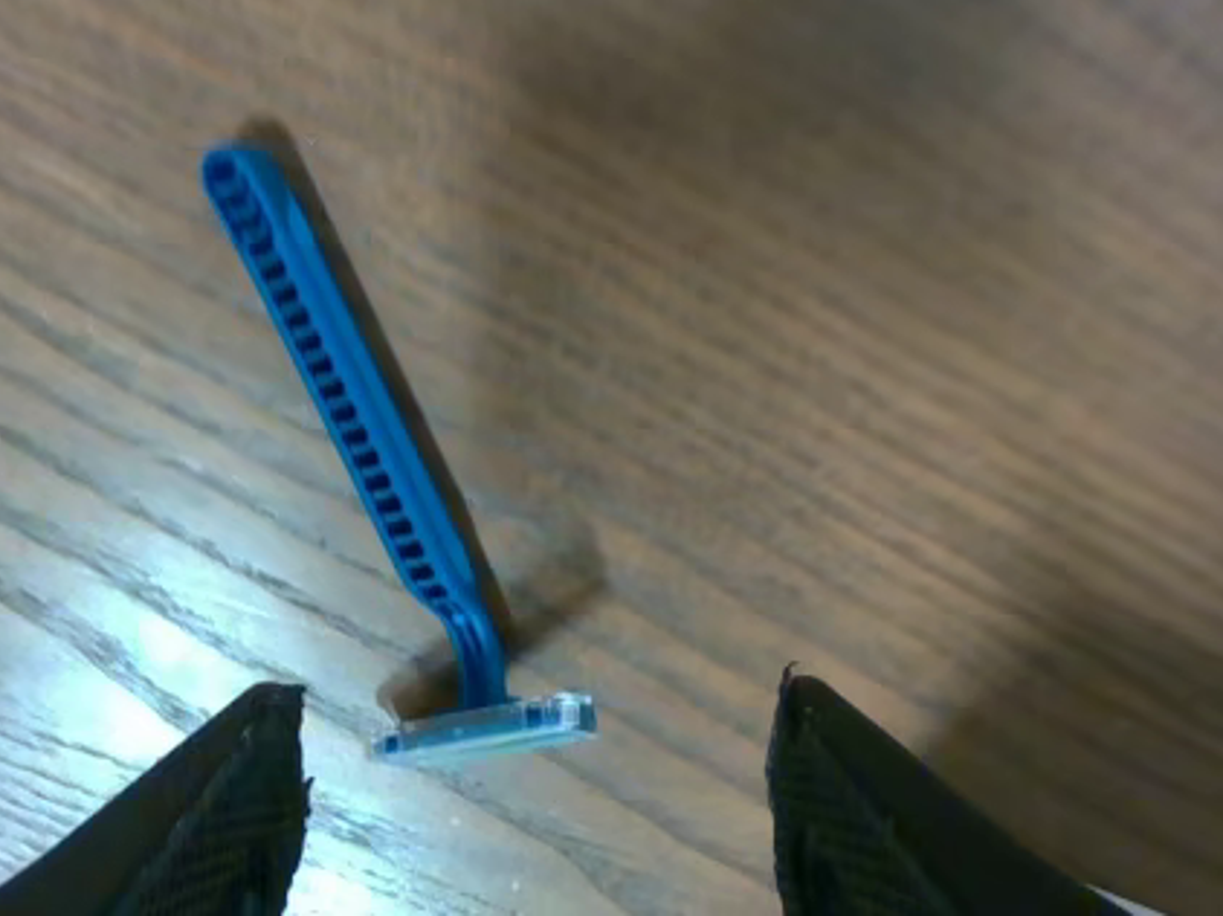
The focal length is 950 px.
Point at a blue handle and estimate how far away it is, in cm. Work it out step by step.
Pixel: (241, 178)
Opposite edges: (335, 437), (397, 406)
Apparent size = √((397 − 335)² + (437 − 406)²) = 69 px
Real size ≈ 1.2 cm
Distance = focal length × real size ÷ apparent size = 950 × 1.2 ÷ 69 = 16.5 cm
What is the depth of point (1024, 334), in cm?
17.8
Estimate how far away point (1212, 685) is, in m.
0.19
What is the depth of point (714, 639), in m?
0.18
